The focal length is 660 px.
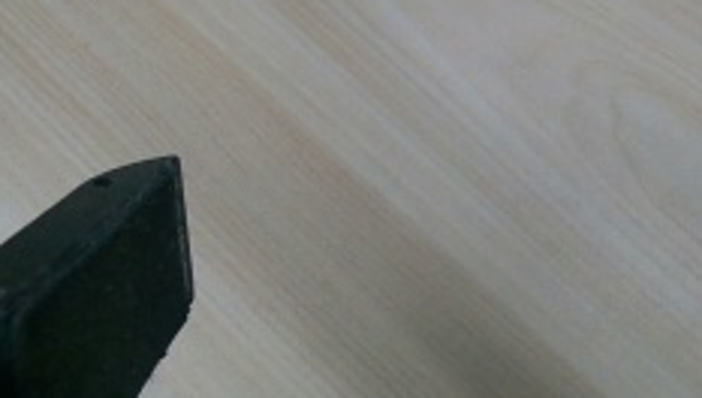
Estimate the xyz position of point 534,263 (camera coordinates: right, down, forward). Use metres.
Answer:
(0.048, 0.017, 0.169)

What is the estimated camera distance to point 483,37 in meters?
0.187

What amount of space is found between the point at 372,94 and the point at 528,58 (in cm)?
4.7

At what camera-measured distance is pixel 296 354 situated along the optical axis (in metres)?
0.170

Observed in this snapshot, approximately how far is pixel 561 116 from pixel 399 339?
0.075 meters

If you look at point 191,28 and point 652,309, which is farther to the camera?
point 191,28

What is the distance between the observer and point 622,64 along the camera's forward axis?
180 mm

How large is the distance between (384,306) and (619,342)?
60mm

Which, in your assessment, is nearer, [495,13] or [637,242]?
[637,242]

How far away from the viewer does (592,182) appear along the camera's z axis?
173 millimetres

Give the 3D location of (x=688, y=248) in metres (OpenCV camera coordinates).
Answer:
(0.089, 0.013, 0.166)

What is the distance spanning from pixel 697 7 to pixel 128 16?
171 mm

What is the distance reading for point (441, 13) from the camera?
0.624 ft

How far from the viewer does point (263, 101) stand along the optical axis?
18.9 centimetres

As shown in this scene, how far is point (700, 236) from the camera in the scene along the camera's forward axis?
0.166 metres

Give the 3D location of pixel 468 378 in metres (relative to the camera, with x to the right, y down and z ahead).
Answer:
(0.030, 0.044, 0.164)

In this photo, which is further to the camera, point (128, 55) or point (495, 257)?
point (128, 55)

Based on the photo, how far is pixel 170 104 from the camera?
0.192 meters

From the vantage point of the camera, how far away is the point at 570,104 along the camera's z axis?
0.179 meters

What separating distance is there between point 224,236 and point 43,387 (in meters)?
0.115
